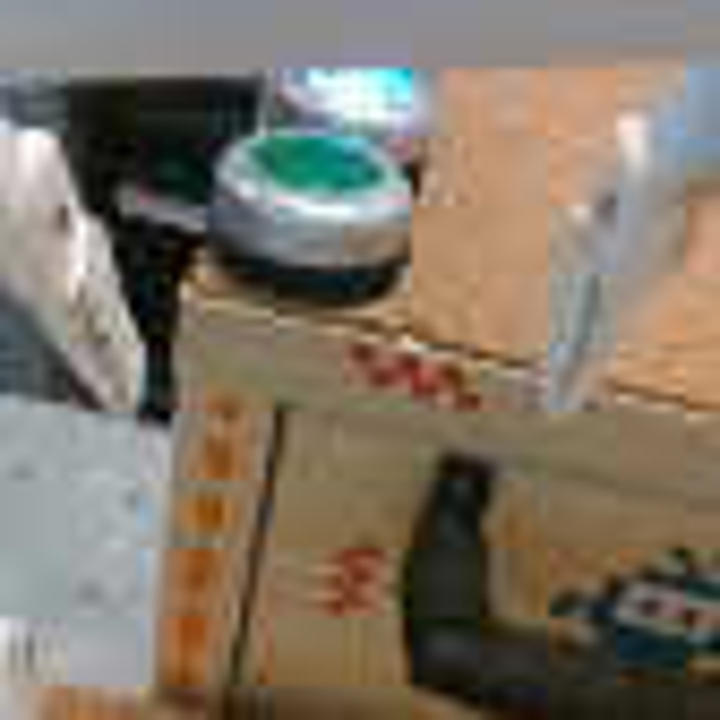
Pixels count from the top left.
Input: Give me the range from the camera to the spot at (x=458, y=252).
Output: 357 millimetres
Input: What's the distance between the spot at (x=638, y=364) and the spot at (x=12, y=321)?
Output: 1367 millimetres
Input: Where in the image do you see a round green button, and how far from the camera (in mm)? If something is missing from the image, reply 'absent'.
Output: (x=312, y=184), 298 millimetres
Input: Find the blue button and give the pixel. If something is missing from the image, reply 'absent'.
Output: (x=347, y=90)
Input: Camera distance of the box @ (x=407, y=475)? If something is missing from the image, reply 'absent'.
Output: 344 millimetres
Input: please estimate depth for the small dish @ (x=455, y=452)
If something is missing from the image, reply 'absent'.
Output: absent
